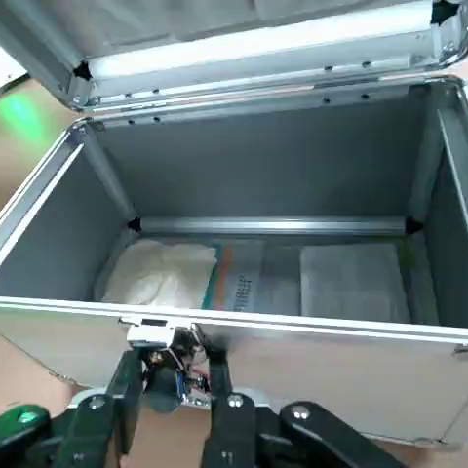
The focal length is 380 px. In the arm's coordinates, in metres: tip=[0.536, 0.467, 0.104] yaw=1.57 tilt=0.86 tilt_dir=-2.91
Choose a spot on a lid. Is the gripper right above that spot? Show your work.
Lid: at (97, 53)
Where the gripper would land: (177, 367)
Offset right in the picture: about -0.050 m
Offset up in the picture: about 0.212 m
Picture right, in the arm's axes = (cos(yaw), sin(yaw)) = (cos(1.57), sin(1.57)) = (0.001, 1.000)
Picture up, in the arm's axes = (-sin(yaw), cos(yaw)) = (-1.000, 0.001)
Move = offset right * picture right + offset up * picture up = -0.050 * (0.001, 1.000) + 0.212 * (-1.000, 0.001) = (-0.212, -0.050) m
Target = tip + move = (0.536, 0.467) + (-0.212, -0.050) = (0.324, 0.417) m
Distance to move = sqrt((-0.212)^2 + (-0.050)^2) = 0.218 m
Lined up (within 0.02 m)? 0.218 >= 0.02, so no
